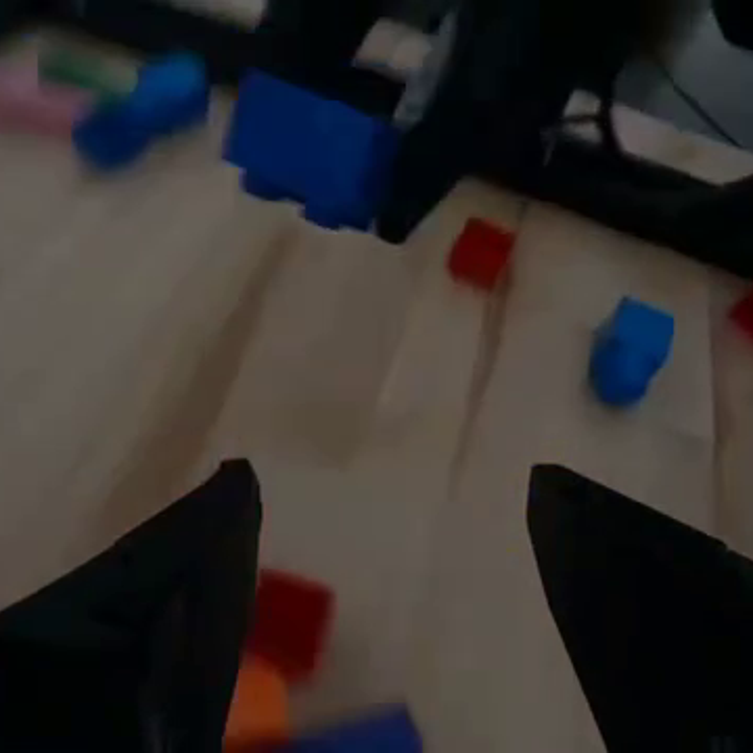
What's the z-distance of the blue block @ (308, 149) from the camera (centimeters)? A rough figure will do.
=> The depth is 14 cm.
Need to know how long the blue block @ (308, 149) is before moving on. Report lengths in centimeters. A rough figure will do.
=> Somewhere around 3 cm.
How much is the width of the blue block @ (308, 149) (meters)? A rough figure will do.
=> About 0.02 m.
